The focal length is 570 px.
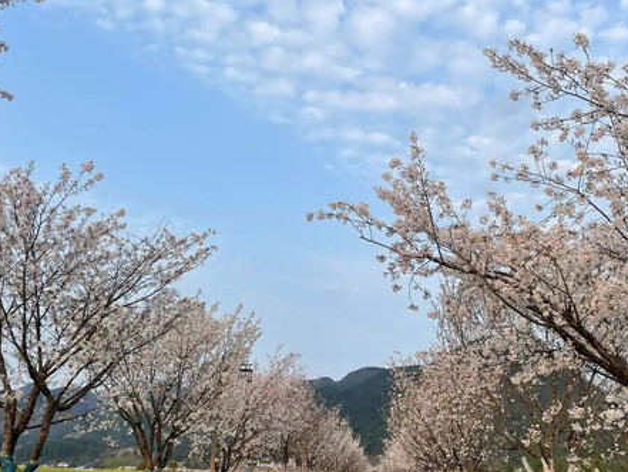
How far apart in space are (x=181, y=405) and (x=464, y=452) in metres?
9.81

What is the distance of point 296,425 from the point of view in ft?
127

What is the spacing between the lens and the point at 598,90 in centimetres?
585

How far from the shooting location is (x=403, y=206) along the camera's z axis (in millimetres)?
6539

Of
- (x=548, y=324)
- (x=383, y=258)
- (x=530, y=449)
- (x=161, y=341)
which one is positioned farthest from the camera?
(x=161, y=341)

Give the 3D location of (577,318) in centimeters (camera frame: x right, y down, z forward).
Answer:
(258, 81, 530)

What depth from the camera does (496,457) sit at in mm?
20410

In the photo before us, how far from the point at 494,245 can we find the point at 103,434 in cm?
1480

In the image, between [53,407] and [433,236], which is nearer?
[433,236]

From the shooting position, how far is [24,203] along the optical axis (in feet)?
34.6

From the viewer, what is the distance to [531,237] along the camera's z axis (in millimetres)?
5957

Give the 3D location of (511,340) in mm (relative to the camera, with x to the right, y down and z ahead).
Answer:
(2430, 1277, 6713)

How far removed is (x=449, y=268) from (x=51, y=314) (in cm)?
754

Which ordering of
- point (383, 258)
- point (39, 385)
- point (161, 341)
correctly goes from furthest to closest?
1. point (161, 341)
2. point (39, 385)
3. point (383, 258)

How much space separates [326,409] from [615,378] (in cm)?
5577

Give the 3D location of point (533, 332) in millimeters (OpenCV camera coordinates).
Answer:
(2901, 1282, 7212)

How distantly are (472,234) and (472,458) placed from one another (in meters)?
16.0

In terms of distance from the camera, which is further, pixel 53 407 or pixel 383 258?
pixel 53 407

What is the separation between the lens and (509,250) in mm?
5747

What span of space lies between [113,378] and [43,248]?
238 inches

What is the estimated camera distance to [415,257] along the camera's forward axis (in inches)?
246

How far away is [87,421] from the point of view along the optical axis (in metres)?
13.2

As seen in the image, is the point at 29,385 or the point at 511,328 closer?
the point at 511,328
